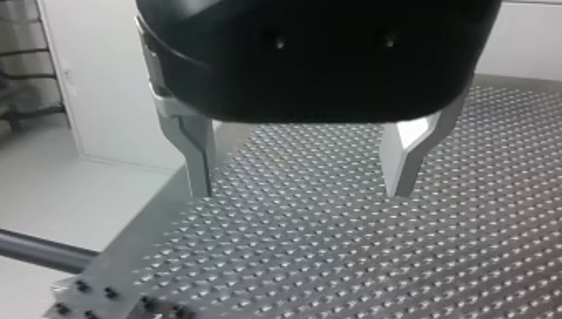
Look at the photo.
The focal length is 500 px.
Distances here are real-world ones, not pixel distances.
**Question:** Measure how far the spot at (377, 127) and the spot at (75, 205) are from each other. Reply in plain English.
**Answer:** Straight-line distance, the spot at (377, 127) to the spot at (75, 205): 59.3 inches.

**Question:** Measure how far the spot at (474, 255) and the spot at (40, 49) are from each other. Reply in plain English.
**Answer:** Straight-line distance, the spot at (474, 255) to the spot at (40, 49): 84.9 inches.

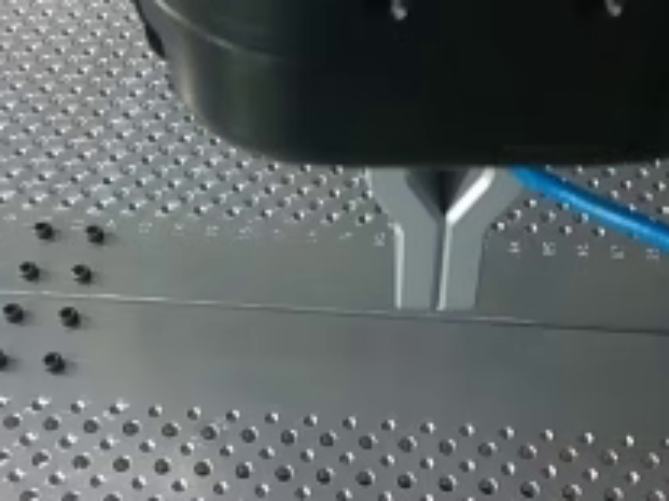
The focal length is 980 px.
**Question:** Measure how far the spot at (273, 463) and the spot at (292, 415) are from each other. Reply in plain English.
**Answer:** Straight-line distance, the spot at (273, 463) to the spot at (292, 415): 1.1 inches.

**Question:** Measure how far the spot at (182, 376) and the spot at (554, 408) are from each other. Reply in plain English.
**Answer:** Straight-line distance, the spot at (182, 376) to the spot at (554, 408): 7.6 inches.

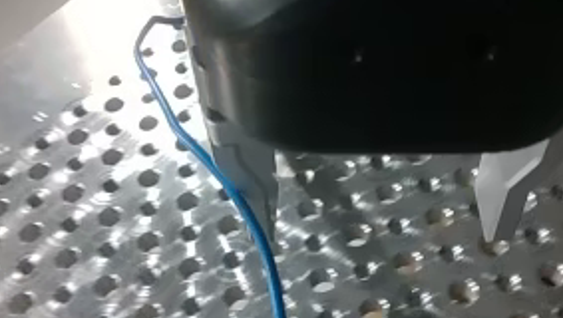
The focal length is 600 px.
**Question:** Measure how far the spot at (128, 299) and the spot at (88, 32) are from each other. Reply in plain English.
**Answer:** Straight-line distance, the spot at (128, 299) to the spot at (88, 32): 5.6 inches.

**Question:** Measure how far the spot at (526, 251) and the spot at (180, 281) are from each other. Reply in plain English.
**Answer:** Straight-line distance, the spot at (526, 251) to the spot at (180, 281): 4.5 inches.

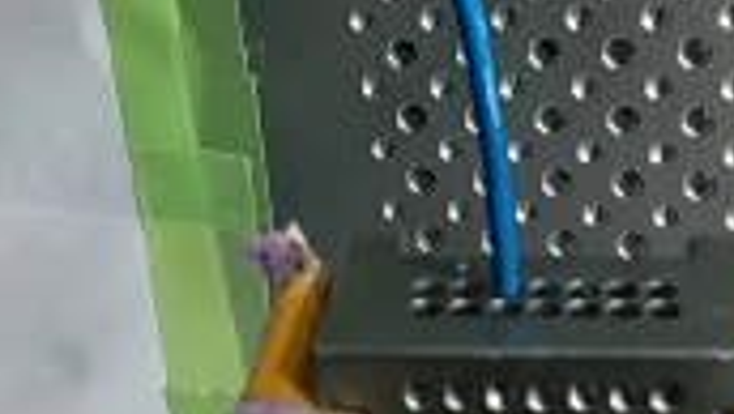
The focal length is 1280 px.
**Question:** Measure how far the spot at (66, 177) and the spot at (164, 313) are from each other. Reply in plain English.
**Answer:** Straight-line distance, the spot at (66, 177) to the spot at (164, 313): 2.1 inches.

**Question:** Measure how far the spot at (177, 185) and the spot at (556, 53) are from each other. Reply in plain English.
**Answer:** Straight-line distance, the spot at (177, 185) to the spot at (556, 53): 5.0 inches.

